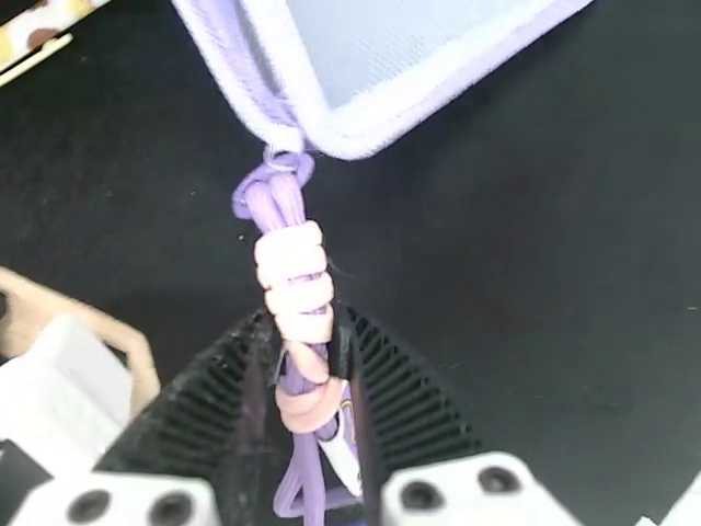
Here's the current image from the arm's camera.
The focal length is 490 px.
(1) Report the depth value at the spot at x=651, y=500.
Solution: I'd say 346 mm.
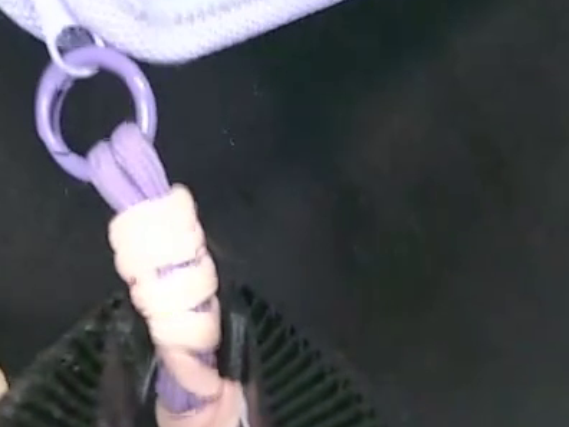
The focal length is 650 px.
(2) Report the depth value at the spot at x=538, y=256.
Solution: I'd say 271 mm.
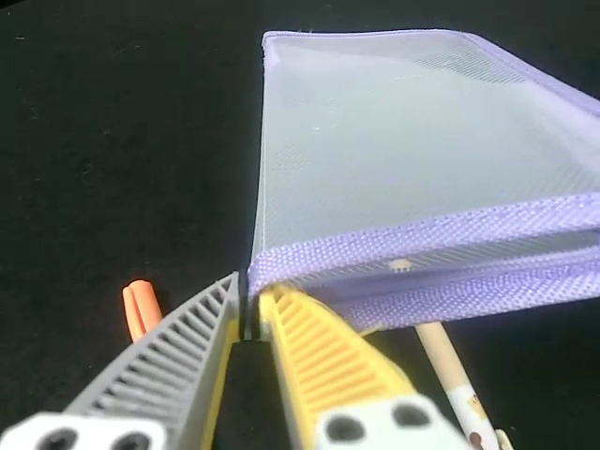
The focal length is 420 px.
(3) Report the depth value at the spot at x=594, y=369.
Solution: I'd say 184 mm.
